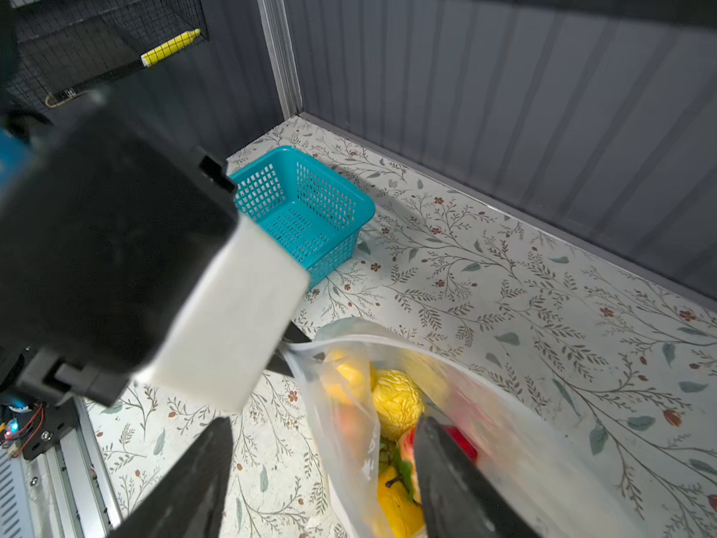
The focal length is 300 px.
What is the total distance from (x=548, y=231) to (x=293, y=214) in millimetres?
462

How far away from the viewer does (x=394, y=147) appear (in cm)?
73.1

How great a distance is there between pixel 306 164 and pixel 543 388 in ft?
1.568

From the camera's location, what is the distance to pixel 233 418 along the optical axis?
0.399m

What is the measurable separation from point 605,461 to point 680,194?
0.332m

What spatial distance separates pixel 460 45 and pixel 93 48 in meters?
0.587

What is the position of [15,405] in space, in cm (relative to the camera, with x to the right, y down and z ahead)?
(-50.0, 18.7, 38.8)

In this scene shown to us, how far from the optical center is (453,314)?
476 mm

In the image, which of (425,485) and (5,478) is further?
(5,478)

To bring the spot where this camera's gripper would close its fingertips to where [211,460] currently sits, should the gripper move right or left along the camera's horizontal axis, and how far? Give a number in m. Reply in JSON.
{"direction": "left", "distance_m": 0.026}

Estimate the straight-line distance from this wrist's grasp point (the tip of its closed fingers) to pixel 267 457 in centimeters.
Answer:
34.6

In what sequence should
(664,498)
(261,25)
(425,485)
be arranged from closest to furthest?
1. (425,485)
2. (664,498)
3. (261,25)

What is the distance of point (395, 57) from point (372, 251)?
0.357m

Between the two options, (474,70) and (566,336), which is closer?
(566,336)

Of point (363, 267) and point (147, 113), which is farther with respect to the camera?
point (147, 113)

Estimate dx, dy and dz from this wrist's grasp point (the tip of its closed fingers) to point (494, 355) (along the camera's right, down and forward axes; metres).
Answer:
(0.195, 0.062, 0.345)

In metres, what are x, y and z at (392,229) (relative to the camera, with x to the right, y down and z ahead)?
(0.059, -0.070, 0.577)

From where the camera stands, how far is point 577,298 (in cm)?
48.2

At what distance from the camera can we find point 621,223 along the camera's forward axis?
1.679ft

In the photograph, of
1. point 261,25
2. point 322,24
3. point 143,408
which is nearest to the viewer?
point 143,408

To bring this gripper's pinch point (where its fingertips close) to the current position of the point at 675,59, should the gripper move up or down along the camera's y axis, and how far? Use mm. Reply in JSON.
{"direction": "up", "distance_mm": 264}

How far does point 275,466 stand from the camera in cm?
36.9

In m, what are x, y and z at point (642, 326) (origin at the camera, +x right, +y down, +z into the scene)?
(0.377, 0.071, 0.455)

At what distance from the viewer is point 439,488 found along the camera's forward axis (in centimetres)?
8.1

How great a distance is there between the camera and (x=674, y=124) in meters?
0.405

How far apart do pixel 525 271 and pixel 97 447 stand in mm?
676

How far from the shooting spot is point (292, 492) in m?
0.354
